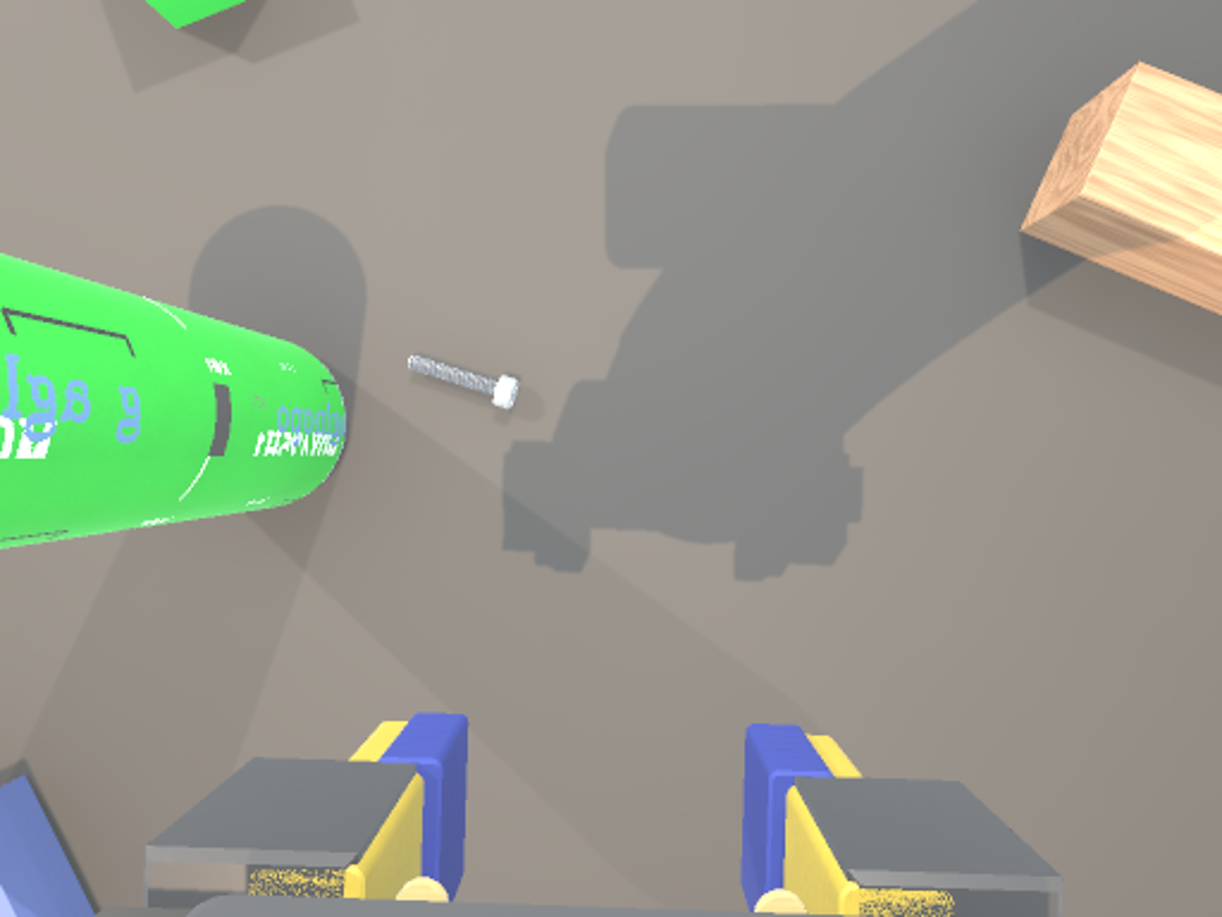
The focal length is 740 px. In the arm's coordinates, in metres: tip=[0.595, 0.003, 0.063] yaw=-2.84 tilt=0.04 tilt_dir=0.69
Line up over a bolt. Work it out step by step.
Bolt: pixel (468, 380)
Spot straight below the gripper: (623, 628)
Offset right in the picture ≈ -0.049 m
Offset up in the picture ≈ 0.076 m
Picture right, in the arm's axes = (cos(yaw), sin(yaw)) = (cos(-2.84), sin(-2.84)) = (-0.955, -0.297)
Picture up, in the arm's axes = (-sin(yaw), cos(yaw)) = (0.297, -0.955)
Move = offset right × picture right + offset up × picture up = -0.049 × (-0.955, -0.297) + 0.076 × (0.297, -0.955) = (0.069, -0.058) m
Target = tip + move = (0.595, 0.003) + (0.069, -0.058) = (0.664, -0.055) m
Distance to move = √(0.069² + (-0.058)²) = 0.090 m
Lined up already (within 0.02 m)? 0.090 ≥ 0.02, so no
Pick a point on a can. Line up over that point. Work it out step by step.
Can: pixel (146, 411)
Spot straight below the gripper: (623, 628)
Offset right in the picture ≈ -0.088 m
Offset up in the picture ≈ 0.061 m
Picture right, in the arm's axes = (cos(yaw), sin(yaw)) = (cos(-2.84), sin(-2.84)) = (-0.955, -0.297)
Picture up, in the arm's axes = (-sin(yaw), cos(yaw)) = (0.297, -0.955)
Move = offset right × picture right + offset up × picture up = -0.088 × (-0.955, -0.297) + 0.061 × (0.297, -0.955) = (0.102, -0.032) m
Target = tip + move = (0.595, 0.003) + (0.102, -0.032) = (0.697, -0.029) m
Distance to move = √(0.102² + (-0.032)²) = 0.107 m
Lined up already (within 0.02 m)? 0.107 ≥ 0.02, so no
